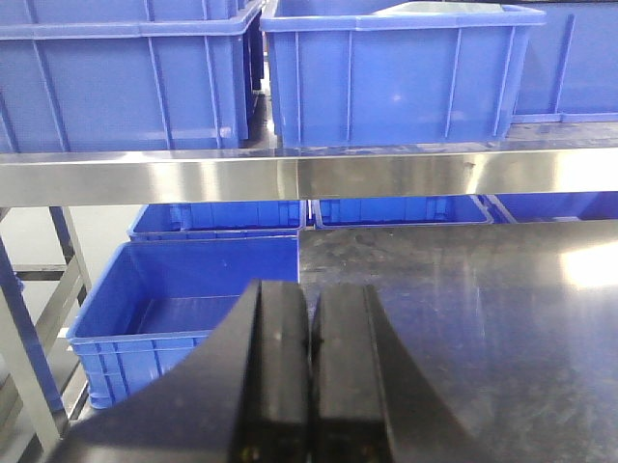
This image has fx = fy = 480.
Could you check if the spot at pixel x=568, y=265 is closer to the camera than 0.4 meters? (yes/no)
No
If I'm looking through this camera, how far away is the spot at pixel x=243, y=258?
1.155 meters
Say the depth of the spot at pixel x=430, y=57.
0.604 meters
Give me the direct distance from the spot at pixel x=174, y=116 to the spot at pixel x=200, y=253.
0.572 meters
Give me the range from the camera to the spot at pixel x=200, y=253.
1.143 meters
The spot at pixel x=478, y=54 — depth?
0.604 meters
